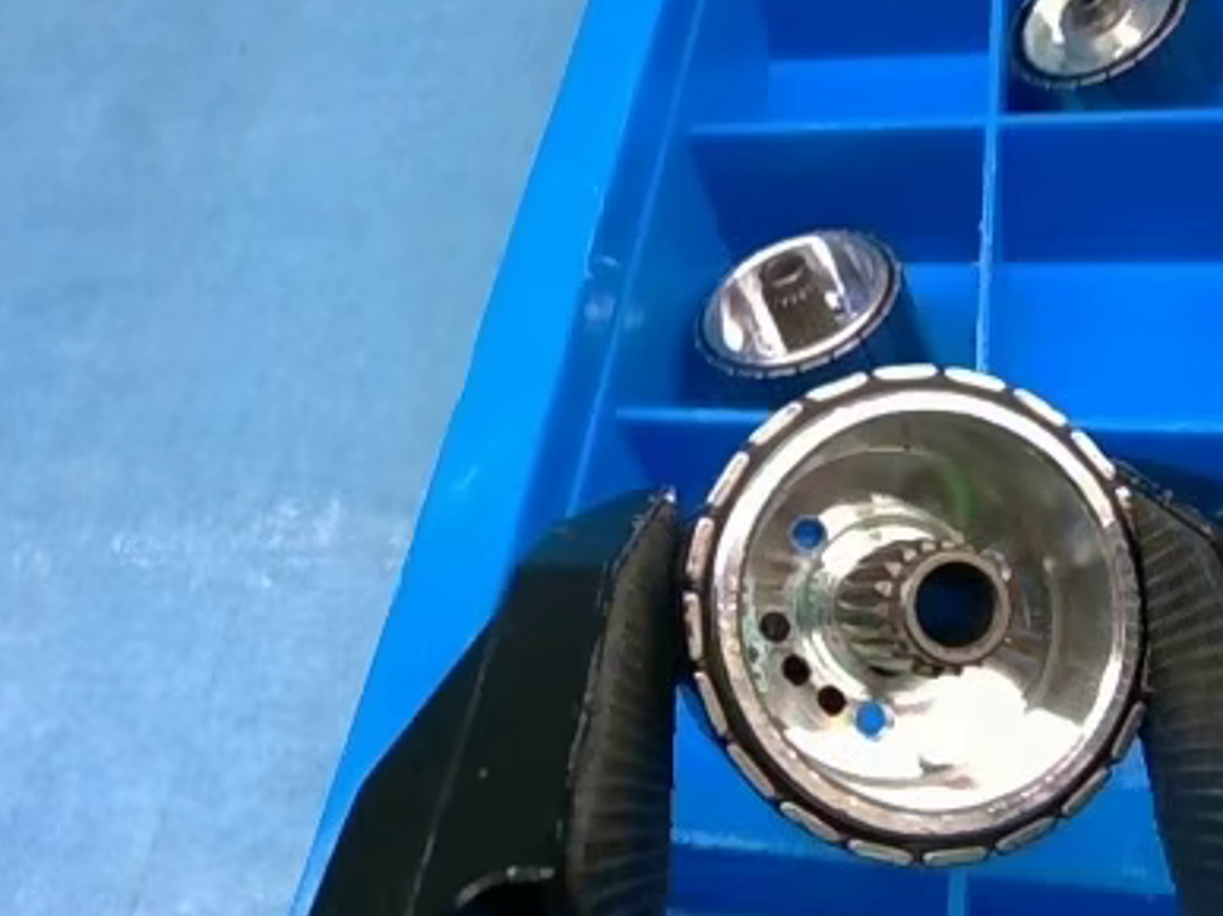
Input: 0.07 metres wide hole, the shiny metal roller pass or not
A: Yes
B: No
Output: A: Yes
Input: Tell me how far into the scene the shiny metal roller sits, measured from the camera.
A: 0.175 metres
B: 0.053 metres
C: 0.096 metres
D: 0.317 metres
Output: C: 0.096 metres
